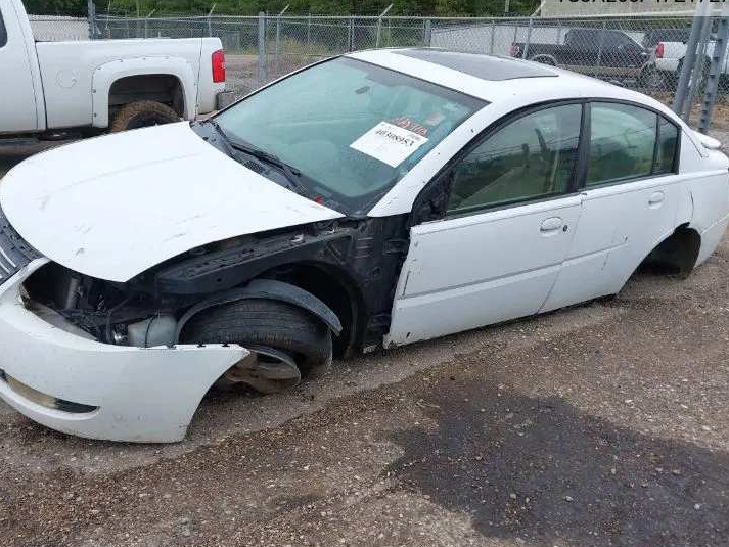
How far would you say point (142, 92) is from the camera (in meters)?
8.29

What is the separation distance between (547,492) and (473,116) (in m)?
1.82

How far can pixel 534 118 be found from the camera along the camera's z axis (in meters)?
3.91

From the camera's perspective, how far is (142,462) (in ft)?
9.62

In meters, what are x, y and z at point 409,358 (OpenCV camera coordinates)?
(0.24, 0.46, 3.99)

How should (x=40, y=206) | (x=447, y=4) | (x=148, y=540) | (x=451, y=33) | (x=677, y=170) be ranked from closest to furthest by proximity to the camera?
(x=148, y=540), (x=40, y=206), (x=677, y=170), (x=451, y=33), (x=447, y=4)

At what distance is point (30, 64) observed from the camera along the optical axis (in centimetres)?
715

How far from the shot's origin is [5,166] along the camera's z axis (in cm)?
809

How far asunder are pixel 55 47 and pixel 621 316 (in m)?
5.83

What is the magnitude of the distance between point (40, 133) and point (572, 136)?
18.8 feet

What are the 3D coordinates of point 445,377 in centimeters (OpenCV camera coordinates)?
(42, 54, 385)

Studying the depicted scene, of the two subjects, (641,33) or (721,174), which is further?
(641,33)

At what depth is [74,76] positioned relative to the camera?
7.39 meters

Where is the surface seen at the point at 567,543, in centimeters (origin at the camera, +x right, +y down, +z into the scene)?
(75, 100, 273)

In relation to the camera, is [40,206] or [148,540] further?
[40,206]

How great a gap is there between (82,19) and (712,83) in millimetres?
13258

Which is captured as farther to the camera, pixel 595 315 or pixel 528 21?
pixel 528 21

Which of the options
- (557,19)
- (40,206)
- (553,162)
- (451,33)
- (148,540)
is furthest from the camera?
(451,33)

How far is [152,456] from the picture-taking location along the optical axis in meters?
2.97

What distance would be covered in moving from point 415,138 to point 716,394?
6.92 ft

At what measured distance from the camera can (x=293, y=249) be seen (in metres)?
3.08

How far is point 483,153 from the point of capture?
12.2 feet

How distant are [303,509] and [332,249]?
1.10 metres
